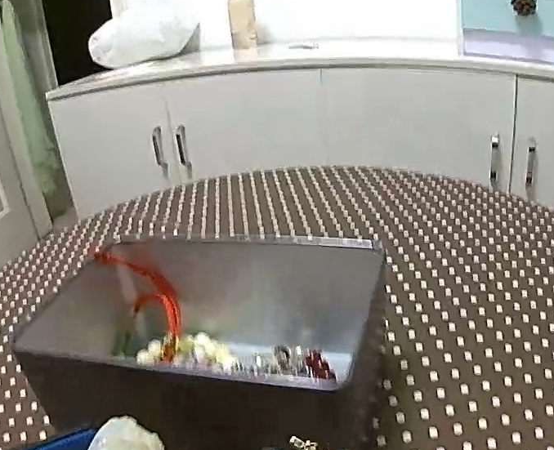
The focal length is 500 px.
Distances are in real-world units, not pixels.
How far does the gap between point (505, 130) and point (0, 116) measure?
205.5cm

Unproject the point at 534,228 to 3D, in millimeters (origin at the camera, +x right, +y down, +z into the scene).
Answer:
(199, -5, 360)

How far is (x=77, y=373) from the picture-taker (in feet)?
0.567

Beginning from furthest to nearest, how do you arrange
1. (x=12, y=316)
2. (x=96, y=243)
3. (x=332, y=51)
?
(x=332, y=51)
(x=96, y=243)
(x=12, y=316)

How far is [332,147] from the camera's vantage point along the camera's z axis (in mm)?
1028

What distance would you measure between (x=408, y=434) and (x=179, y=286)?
0.137 meters

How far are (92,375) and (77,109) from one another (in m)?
1.210

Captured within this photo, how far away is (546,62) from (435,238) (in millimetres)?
726

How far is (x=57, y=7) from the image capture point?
7.087ft

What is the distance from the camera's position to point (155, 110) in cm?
114.9

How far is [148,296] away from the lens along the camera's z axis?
10.58 inches

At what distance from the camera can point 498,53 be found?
2.982ft

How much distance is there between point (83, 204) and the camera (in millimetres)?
1370

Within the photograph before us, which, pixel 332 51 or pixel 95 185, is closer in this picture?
pixel 332 51

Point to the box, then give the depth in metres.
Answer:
(213, 412), 0.159 metres

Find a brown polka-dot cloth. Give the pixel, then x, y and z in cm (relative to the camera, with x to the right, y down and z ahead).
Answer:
[531,380], at (12.6, 7.1, 21.8)

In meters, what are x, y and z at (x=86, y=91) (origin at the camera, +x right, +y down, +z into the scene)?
(-0.478, -0.357, 1.198)

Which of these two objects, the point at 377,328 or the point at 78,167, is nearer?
the point at 377,328

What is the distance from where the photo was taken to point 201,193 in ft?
1.621

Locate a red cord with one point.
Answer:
(172,314)
